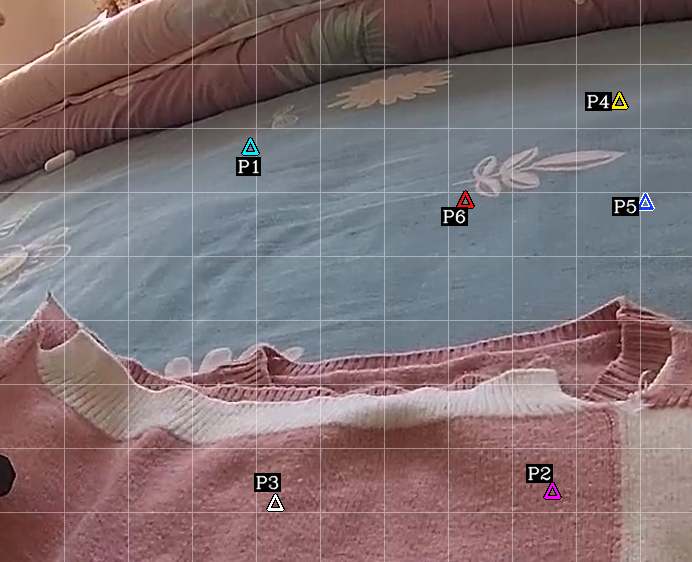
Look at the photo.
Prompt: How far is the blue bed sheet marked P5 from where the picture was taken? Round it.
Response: approximately 46 centimeters

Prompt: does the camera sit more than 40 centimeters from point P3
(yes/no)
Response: no

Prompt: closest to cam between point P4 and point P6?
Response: point P6

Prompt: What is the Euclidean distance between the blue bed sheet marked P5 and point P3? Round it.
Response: approximately 31 centimeters

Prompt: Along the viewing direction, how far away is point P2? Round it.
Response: approximately 24 centimeters

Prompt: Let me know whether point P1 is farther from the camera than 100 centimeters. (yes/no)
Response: no

